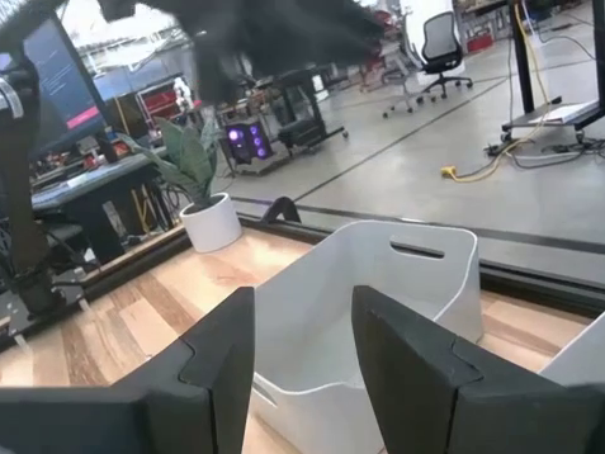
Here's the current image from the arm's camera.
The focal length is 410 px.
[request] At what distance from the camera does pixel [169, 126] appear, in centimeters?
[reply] Close to 65 centimeters.
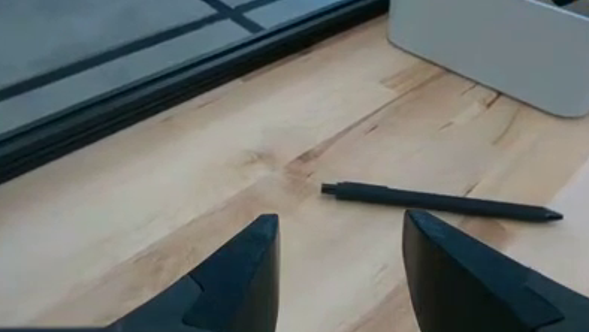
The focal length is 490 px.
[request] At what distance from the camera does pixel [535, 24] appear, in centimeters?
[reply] Close to 33 centimeters.
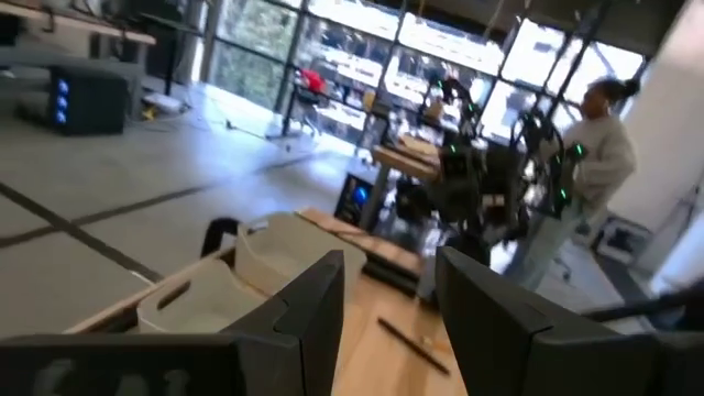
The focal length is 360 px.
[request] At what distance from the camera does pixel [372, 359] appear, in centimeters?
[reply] Close to 52 centimeters.
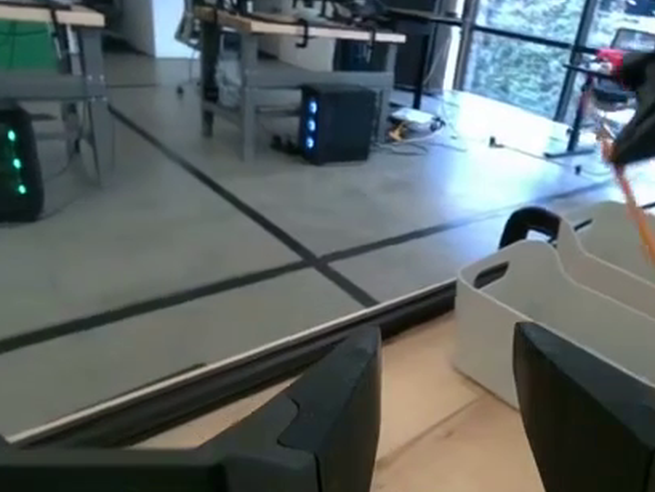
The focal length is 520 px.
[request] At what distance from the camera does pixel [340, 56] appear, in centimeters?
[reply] Close to 377 centimeters.
